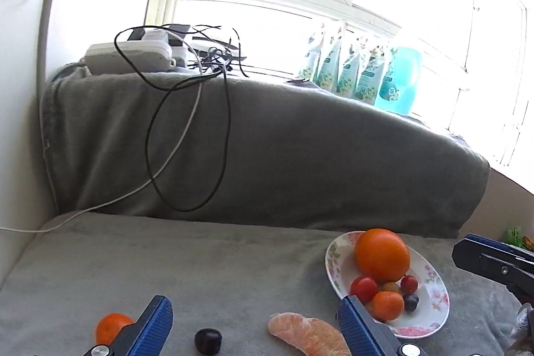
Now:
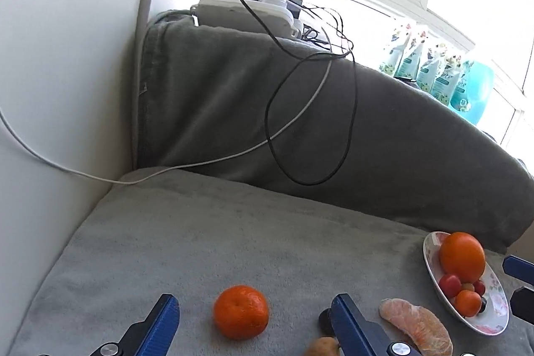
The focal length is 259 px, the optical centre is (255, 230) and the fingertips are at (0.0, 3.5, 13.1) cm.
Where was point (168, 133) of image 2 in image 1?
[75, 181]
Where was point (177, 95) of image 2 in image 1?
[75, 146]
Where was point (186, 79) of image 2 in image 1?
[79, 130]
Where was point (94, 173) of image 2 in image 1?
[16, 226]
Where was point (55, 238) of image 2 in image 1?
out of view
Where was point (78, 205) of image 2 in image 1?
[7, 255]
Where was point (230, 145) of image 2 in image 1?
[130, 181]
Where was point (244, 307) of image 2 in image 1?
[111, 332]
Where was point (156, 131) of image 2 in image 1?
[65, 180]
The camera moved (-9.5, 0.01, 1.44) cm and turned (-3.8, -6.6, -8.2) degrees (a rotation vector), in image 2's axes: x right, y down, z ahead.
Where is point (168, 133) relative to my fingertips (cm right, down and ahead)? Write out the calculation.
In image 1: (75, 181)
Lens distortion: too large to triangulate
Estimated depth ≈ 30.3 cm
Right of the camera ≈ -11.2 cm
Down from the camera ≈ -12.4 cm
Offset = (right, down, depth) - fingertips = (-11.2, -12.4, 30.3) - (0.0, 3.5, 13.1) = (-11.2, -15.9, 17.2) cm
If I closed now, would that point be between the fingertips? no
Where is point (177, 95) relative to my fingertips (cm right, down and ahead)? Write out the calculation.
In image 1: (75, 146)
Lens distortion: too large to triangulate
Estimated depth ≈ 26.9 cm
Right of the camera ≈ -9.4 cm
Down from the camera ≈ -16.0 cm
Offset = (right, down, depth) - fingertips = (-9.4, -16.0, 26.9) - (0.0, 3.5, 13.1) = (-9.4, -19.5, 13.8) cm
If I closed now, would that point be between the fingertips? no
